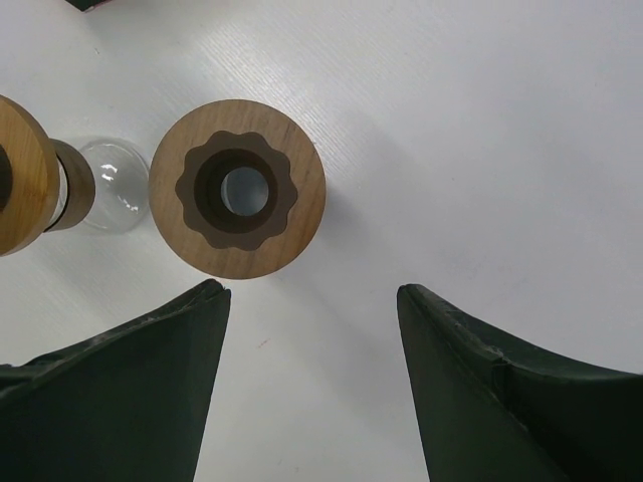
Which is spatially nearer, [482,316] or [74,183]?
[74,183]

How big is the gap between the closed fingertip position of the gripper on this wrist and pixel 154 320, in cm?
6.5

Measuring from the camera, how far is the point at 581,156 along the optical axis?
0.347 metres

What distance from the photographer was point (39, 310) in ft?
1.251

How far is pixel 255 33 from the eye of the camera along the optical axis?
0.344 meters

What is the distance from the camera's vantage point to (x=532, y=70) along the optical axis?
34.0cm

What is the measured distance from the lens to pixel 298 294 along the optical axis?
14.61 inches

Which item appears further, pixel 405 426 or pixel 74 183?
pixel 405 426

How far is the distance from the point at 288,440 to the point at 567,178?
36.0 cm

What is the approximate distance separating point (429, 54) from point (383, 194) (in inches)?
5.01

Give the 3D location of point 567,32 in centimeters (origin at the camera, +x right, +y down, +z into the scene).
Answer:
(21.3, -17.7, 33.5)

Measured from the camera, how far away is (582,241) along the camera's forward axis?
0.356 m

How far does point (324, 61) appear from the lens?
345 mm

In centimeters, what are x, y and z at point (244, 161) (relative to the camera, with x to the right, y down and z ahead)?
(-4.3, -4.5, 23.0)

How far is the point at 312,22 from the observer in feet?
1.121

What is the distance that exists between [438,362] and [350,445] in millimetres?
334

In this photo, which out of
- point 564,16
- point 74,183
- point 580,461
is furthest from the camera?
point 564,16

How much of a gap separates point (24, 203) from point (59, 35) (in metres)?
0.215

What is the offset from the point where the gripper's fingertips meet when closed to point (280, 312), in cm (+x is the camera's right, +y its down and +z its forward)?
(-3.4, 5.2, 22.5)

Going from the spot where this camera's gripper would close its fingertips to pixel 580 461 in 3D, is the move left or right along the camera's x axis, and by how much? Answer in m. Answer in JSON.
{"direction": "right", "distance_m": 0.038}

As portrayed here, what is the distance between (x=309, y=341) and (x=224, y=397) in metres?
0.102

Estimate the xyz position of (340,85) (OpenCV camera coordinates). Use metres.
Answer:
(0.019, -0.134, 0.347)

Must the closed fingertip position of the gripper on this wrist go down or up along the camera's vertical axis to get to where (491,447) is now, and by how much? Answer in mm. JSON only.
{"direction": "down", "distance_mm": 20}

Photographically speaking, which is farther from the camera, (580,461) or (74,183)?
(74,183)

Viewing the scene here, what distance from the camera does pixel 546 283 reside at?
1.188ft

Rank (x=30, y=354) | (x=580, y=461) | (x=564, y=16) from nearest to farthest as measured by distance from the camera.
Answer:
(x=580, y=461) < (x=564, y=16) < (x=30, y=354)
